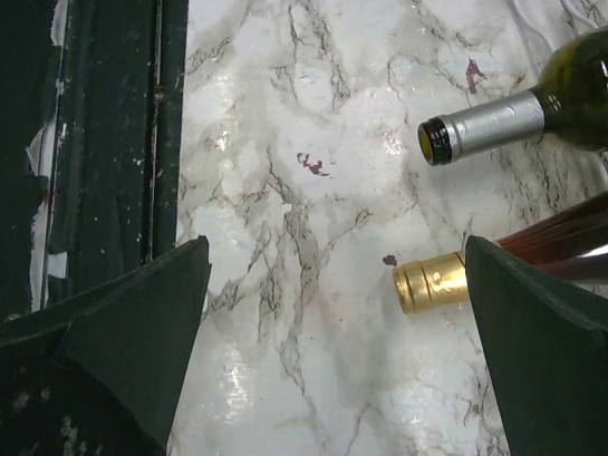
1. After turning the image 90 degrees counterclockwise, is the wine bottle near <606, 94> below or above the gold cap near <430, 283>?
above
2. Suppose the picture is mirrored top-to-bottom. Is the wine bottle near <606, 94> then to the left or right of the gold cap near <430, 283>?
right
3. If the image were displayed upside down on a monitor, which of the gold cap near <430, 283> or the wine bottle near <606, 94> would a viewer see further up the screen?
the gold cap
